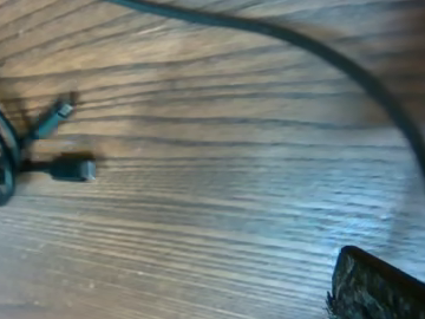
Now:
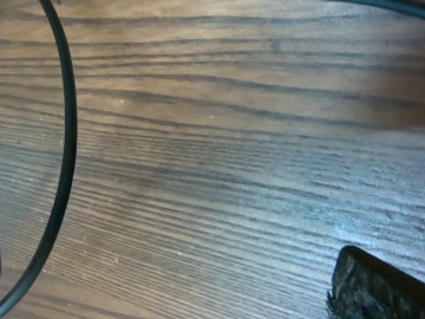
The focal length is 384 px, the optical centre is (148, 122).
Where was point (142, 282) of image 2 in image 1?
[117, 303]
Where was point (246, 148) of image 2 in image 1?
[171, 173]
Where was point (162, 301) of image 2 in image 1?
out of view
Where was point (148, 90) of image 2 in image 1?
[85, 132]
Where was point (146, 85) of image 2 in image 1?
[83, 128]
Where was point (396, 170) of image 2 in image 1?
[290, 179]
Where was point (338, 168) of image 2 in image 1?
[246, 182]
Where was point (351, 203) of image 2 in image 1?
[263, 212]
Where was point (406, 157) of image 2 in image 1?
[295, 167]
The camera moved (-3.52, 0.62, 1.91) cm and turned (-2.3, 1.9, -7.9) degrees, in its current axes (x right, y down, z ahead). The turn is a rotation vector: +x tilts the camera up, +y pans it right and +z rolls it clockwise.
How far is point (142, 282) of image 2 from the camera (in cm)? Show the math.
Same point in image 1: (117, 303)
Lens distortion: small
Corrected for the turn = (117, 303) rotated by (2.3, -1.9, 7.9) degrees = (82, 279)
Parallax in x = 82 - 142 = -60 px
Pixels from centre = 82 - 148 = -66 px
Depth = (focal length * move right - pixels from centre * move ahead) / parallax = (384 * (-3.52) - (-66) * 1.91) / (-60) = (-1351.68 - (-126.06)) / (-60) = -1225.62 / (-60) = 20.4 cm
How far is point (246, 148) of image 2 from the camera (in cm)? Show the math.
Same point in image 1: (171, 173)
Lens distortion: small
Corrected for the turn = (171, 173) rotated by (2.3, -1.9, 7.9) degrees = (152, 159)
Parallax in x = 152 - 246 = -94 px
Pixels from centre = 152 - 148 = 4 px
Depth = (focal length * move right - pixels from centre * move ahead) / parallax = (384 * (-3.52) - 4 * 1.91) / (-94) = (-1351.68 - 7.64) / (-94) = -1359.32 / (-94) = 14.5 cm
